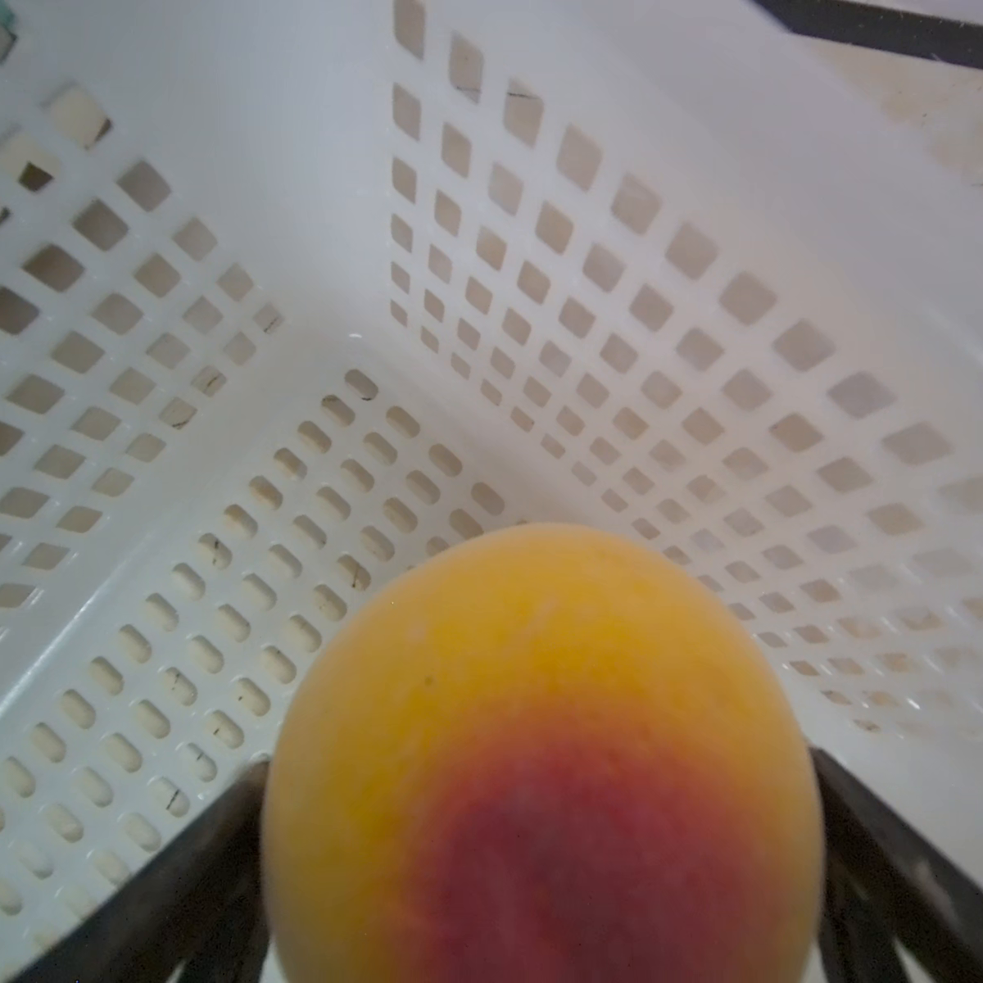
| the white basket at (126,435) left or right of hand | left |
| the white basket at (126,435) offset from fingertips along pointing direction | 0.055 metres |
